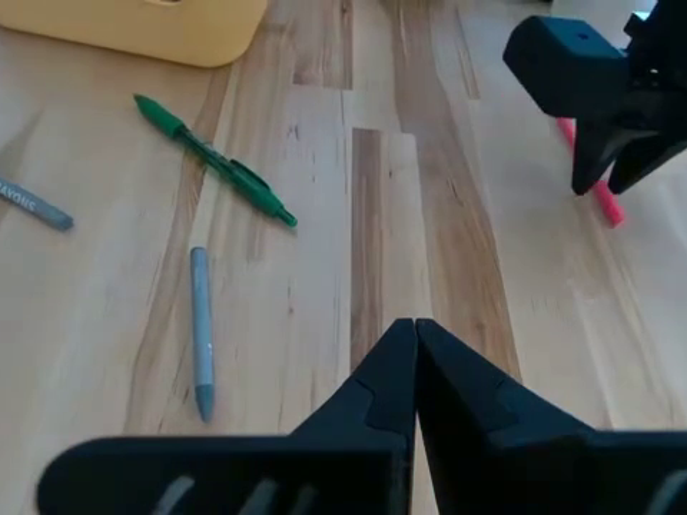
(1) Tell me how far into the scene point [588, 85] sits, measured from the camera. Report lengths in inches. Leave out the unit.
Solution: 8.7
(2) Which has the larger depth value, point [140, 428] or point [395, 396]?
Solution: point [140, 428]
(3) Please compute the straight-line distance between point [395, 396] and point [335, 222]. Report lengths in inches. Leave out the unit.
Solution: 8.2
(4) How far back is point [335, 222] relative to point [26, 384], as seen by the camera (inches)? Leave out the unit.
Solution: 2.6
(5) Which one is closer up, point [102, 279] or point [72, 162]?
Solution: point [102, 279]
